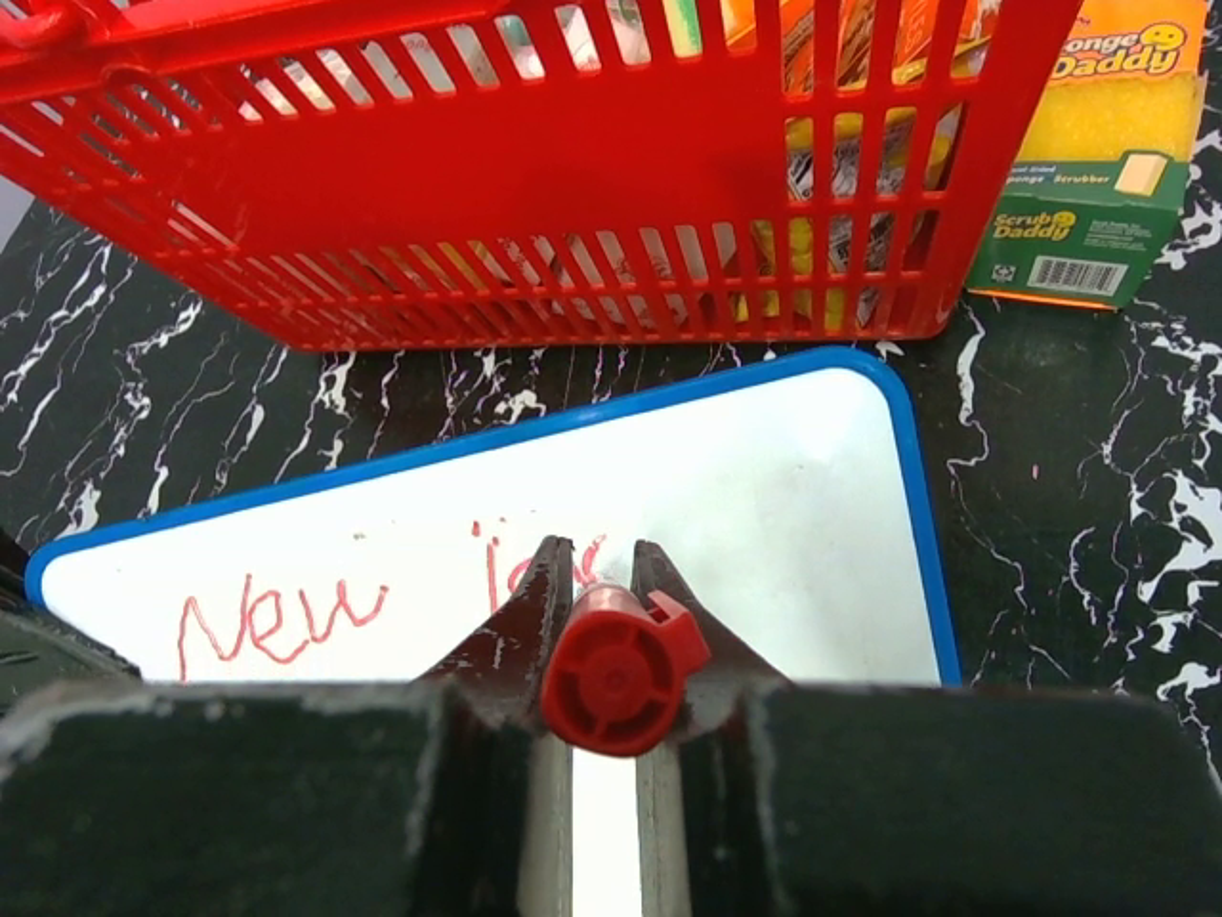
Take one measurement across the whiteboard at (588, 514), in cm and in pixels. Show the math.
Actual span ~ 24.3 cm
Opposite edges: (165, 512), (931, 517)
Span in pixels = sqrt((931 - 165)**2 + (517 - 512)**2) = 766 px
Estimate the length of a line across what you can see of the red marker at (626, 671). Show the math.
Actual span ~ 1.4 cm
Opposite edges: (558, 642), (682, 696)
Span in pixels = sqrt((682 - 558)**2 + (696 - 642)**2) = 135 px
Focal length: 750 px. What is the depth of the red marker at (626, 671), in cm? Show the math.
Depth = focal length * actual span / span in pixels = 750 * 1.4 / 135 = 7.8 cm
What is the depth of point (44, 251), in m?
0.613
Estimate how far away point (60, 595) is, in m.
0.261
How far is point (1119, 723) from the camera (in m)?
0.033
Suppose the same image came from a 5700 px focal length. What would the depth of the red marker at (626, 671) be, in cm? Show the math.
Depth = focal length * actual span / span in pixels = 5700 * 1.4 / 135 = 59.1 cm
